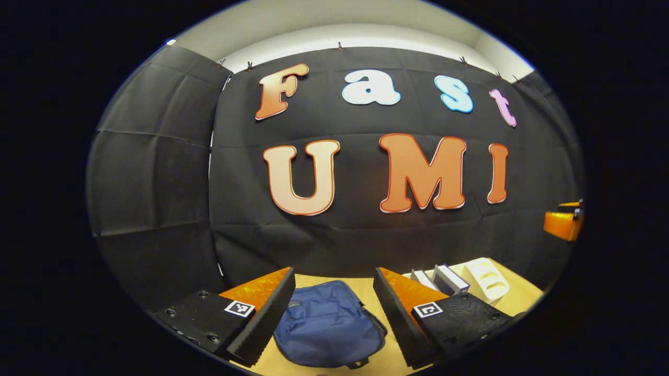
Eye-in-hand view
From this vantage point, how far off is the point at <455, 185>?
512 mm.

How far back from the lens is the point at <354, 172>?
599 mm.

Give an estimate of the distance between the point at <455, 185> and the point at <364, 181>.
362 mm.

